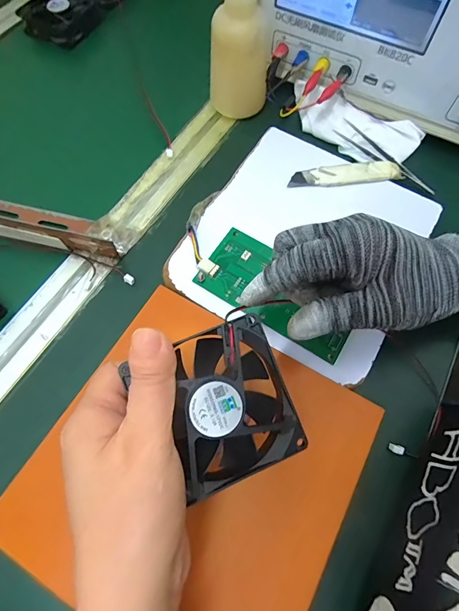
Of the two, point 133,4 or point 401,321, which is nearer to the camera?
point 401,321

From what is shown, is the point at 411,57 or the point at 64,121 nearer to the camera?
the point at 411,57

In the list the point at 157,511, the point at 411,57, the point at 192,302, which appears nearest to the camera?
the point at 157,511

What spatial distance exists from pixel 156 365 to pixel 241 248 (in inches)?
6.65

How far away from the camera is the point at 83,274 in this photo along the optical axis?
0.330 m

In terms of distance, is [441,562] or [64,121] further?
[64,121]

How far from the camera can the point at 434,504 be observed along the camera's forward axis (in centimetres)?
21.2

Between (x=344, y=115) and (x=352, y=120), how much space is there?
10 mm

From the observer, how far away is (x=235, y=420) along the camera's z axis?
0.634ft

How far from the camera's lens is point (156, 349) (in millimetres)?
178

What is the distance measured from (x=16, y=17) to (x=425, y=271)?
581 millimetres

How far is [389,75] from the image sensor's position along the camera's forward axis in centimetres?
35.3

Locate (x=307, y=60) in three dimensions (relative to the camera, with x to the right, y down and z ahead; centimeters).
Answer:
(8.4, -26.5, 37.3)

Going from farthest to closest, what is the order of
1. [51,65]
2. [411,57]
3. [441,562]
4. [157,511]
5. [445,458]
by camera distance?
[51,65] → [411,57] → [445,458] → [441,562] → [157,511]

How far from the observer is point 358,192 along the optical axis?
372 mm

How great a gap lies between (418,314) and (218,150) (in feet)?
0.923

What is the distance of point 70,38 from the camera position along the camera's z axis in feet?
1.489

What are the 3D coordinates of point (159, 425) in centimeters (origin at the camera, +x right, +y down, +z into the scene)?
(-3.2, 5.5, 16.7)

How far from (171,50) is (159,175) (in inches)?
10.47

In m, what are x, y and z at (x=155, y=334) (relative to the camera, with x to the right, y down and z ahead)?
(-0.036, 0.014, 0.180)

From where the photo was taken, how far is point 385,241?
0.196 meters

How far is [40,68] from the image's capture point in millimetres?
469

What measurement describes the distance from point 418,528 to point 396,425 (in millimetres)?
79
